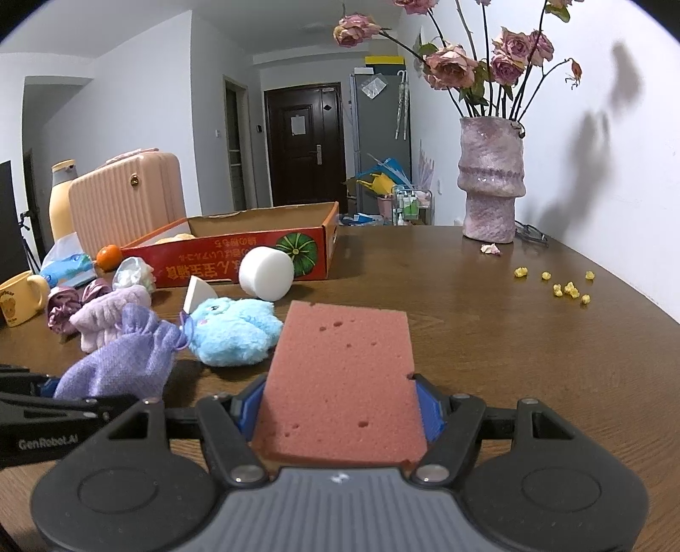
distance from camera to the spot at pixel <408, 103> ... 2.54 metres
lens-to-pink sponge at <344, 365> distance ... 0.14 metres
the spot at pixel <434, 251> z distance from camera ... 0.50 metres
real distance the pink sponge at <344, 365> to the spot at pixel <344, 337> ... 0.02 metres
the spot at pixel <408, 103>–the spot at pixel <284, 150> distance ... 2.48 metres
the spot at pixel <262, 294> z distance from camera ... 0.34 metres
